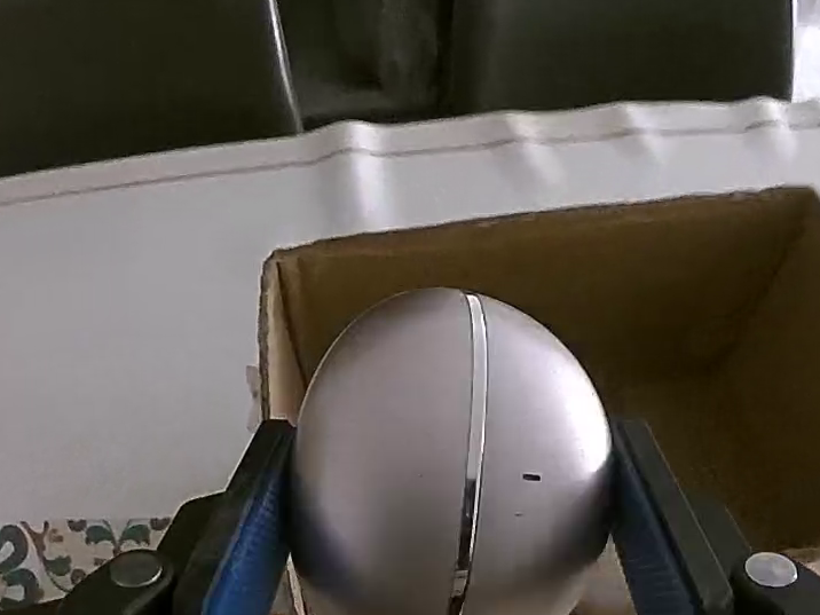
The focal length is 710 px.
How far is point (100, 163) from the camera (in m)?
0.526
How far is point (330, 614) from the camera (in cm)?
9.9
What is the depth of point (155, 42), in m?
0.529
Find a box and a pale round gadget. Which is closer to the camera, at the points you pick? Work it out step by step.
Box: at (723, 320), depth: about 34.2 cm
Pale round gadget: at (449, 511), depth: about 9.5 cm
Depths: 9.5 < 34.2
Answer: pale round gadget
